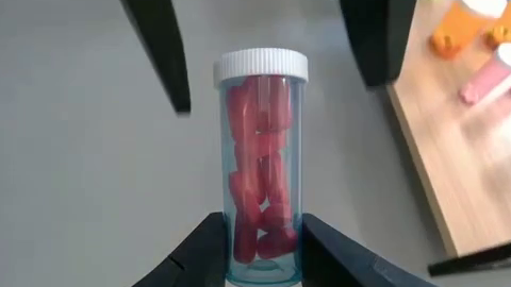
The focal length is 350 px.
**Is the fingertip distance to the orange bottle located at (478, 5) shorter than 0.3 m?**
No

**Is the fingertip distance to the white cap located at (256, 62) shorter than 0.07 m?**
Yes

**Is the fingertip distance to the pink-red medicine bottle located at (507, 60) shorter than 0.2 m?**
No

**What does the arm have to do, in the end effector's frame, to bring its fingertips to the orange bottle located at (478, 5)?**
0.222 m to the right / 0.091 m up / 0.272 m forward

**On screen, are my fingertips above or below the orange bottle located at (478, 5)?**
Below

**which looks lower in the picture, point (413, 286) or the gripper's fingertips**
Point (413, 286)

